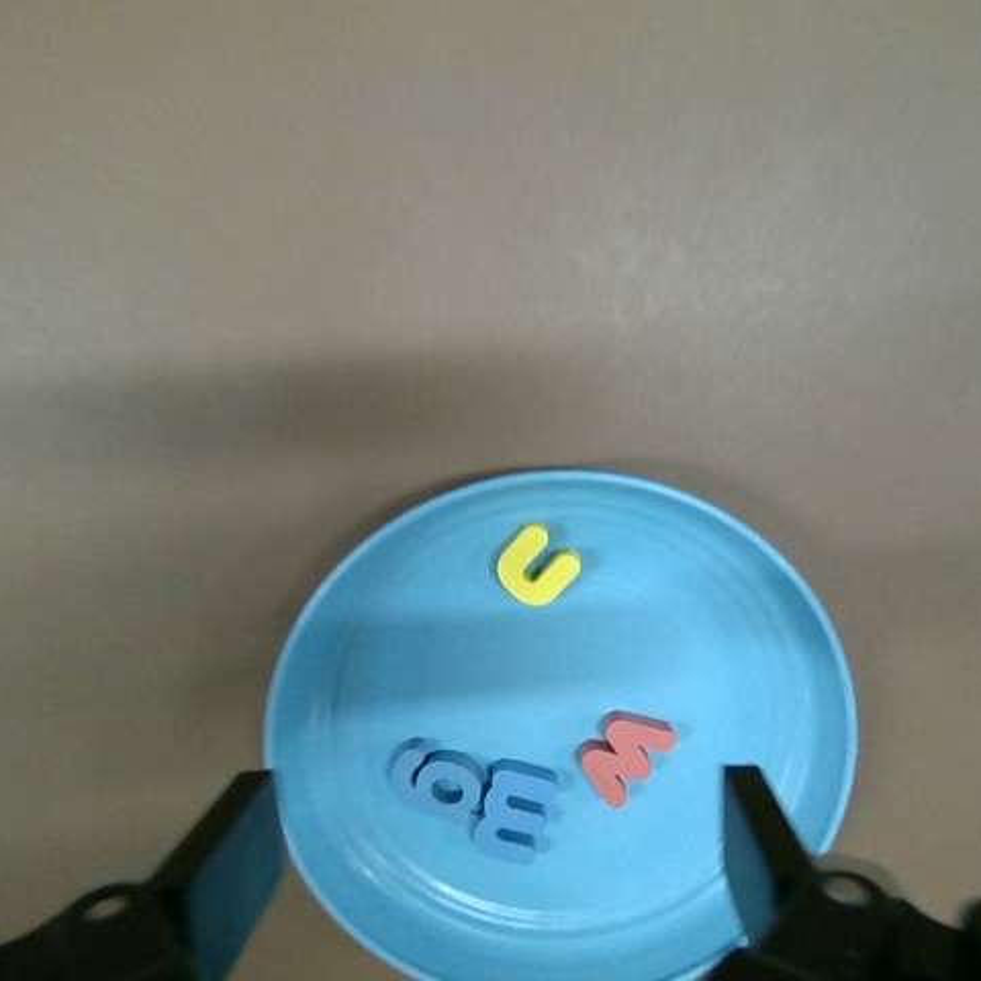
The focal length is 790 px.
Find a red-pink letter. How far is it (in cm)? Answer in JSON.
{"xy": [626, 755], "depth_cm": 27.6}
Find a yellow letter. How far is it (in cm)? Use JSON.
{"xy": [516, 571], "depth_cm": 26.0}
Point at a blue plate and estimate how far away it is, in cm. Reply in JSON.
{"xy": [734, 614], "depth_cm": 26.7}
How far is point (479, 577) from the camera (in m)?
0.264
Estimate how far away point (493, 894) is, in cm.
28.8
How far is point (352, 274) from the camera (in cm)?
25.4
